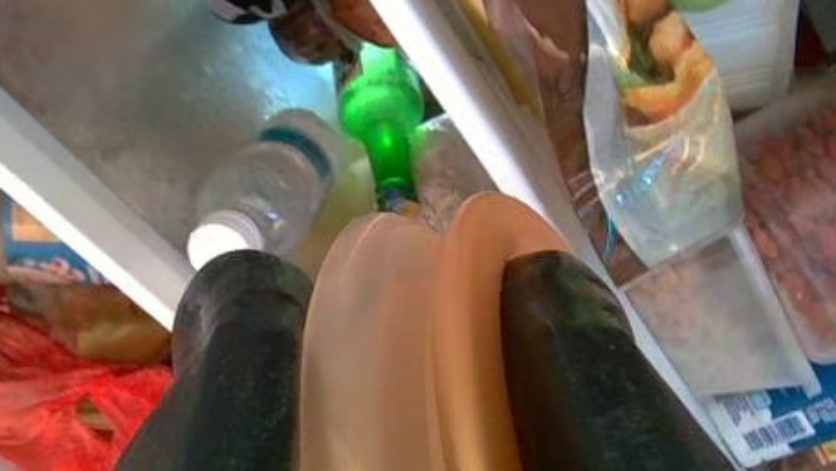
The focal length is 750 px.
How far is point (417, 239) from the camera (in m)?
0.099
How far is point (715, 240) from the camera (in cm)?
27.3
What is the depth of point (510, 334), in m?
0.081
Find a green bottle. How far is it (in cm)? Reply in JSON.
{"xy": [384, 96], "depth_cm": 56.1}
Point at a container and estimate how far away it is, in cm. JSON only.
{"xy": [833, 178], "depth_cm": 27.3}
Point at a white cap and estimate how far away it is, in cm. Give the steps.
Position in the image: (224, 230)
Edge pixels: (188, 245), (255, 225)
Size in the image = √((255 − 188)² + (245 − 225)²) = 70 px
Real size ≈ 3.2 cm
Depth = focal length × real size ÷ size in the image = 750 × 3.2 ÷ 70 = 34.3 cm
